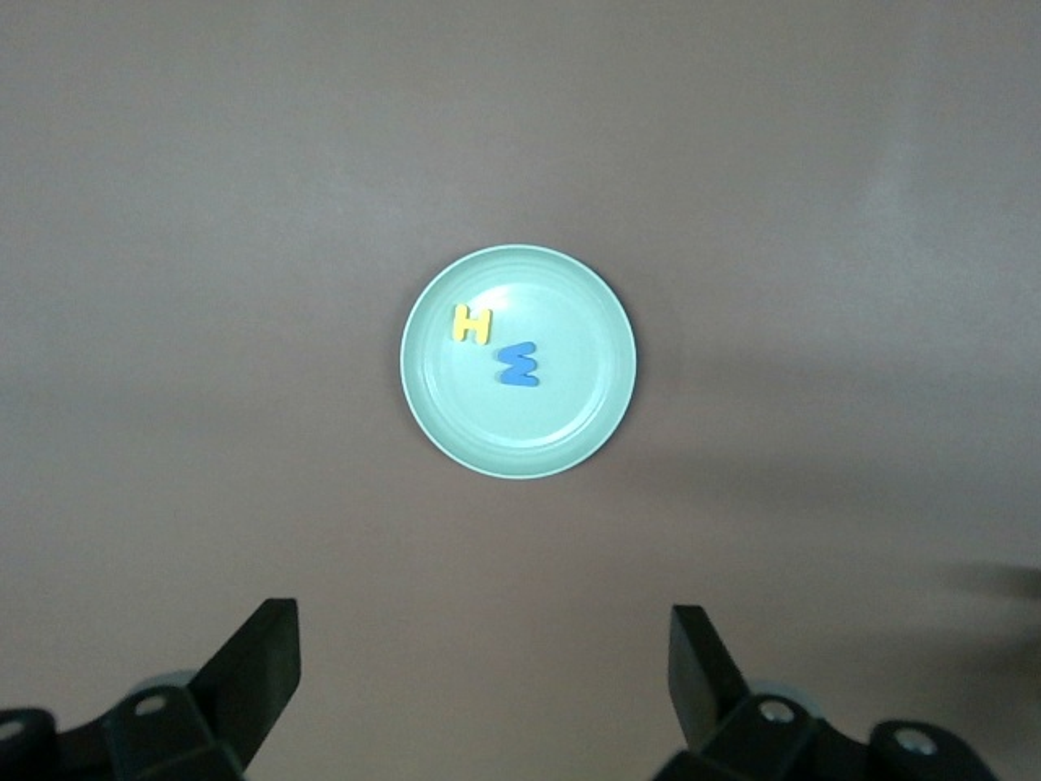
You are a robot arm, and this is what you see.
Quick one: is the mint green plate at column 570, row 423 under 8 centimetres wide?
No

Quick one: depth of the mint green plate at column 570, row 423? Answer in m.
~0.558 metres

